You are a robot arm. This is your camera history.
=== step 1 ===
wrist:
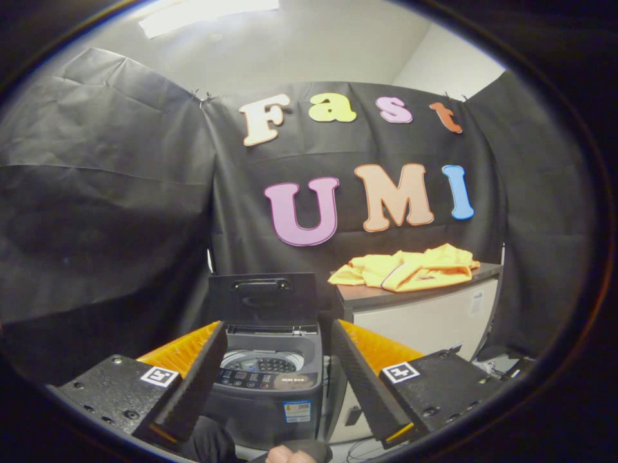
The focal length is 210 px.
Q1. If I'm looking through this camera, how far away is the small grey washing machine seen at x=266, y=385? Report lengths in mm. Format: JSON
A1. {"value_mm": 327}

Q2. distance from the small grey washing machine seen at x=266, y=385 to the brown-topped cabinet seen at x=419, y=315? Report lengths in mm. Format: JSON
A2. {"value_mm": 352}

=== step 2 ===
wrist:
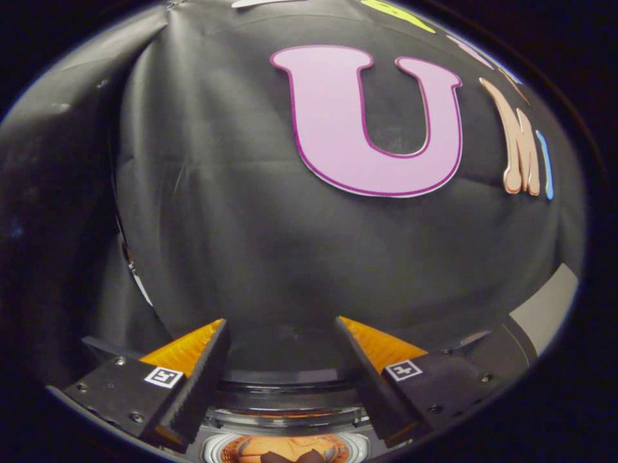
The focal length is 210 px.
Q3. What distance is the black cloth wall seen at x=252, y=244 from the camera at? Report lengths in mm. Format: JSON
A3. {"value_mm": 308}

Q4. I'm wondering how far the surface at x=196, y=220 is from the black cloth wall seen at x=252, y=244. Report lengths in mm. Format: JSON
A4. {"value_mm": 93}

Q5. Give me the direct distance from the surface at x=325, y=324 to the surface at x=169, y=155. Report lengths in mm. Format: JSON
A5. {"value_mm": 418}

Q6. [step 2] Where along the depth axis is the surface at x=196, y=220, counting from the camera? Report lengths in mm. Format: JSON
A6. {"value_mm": 268}

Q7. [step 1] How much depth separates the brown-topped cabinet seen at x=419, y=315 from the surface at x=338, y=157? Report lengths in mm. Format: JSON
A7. {"value_mm": 519}

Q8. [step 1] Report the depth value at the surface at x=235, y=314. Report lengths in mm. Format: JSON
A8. {"value_mm": 634}

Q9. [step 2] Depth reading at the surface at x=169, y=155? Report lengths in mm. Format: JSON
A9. {"value_mm": 217}

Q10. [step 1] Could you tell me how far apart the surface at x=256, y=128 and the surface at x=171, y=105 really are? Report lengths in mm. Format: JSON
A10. {"value_mm": 418}

